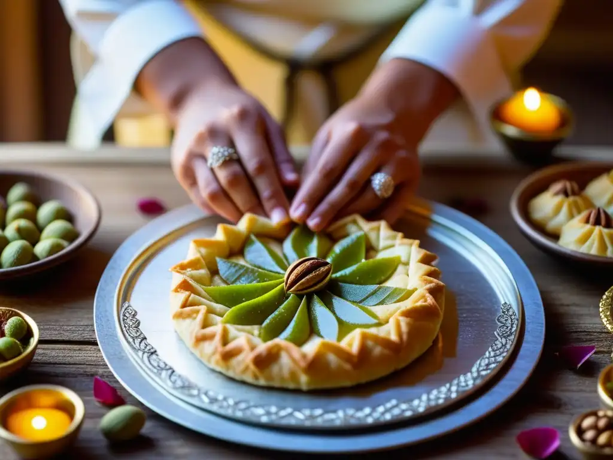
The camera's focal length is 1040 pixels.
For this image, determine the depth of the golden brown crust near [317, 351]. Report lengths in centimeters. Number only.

72.1

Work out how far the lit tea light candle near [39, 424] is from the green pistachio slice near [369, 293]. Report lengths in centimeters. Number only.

26.4

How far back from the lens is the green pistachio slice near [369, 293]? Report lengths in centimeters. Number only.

80.1

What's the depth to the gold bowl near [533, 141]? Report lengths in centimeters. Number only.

103.4

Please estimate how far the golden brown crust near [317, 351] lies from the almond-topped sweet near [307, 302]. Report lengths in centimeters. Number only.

7.8

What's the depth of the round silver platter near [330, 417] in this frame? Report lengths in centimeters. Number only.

70.1

